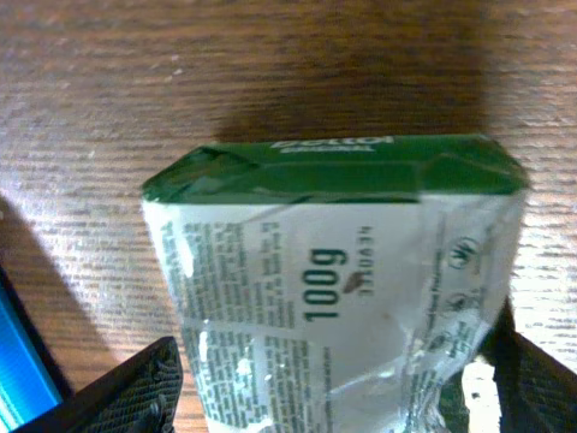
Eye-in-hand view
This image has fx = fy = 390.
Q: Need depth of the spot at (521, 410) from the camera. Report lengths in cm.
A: 6.4 centimetres
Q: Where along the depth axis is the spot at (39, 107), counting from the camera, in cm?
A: 7.9 centimetres
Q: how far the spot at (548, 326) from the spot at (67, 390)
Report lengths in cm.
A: 13.2 centimetres
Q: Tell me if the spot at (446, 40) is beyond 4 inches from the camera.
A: No
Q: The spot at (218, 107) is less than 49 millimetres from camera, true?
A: No
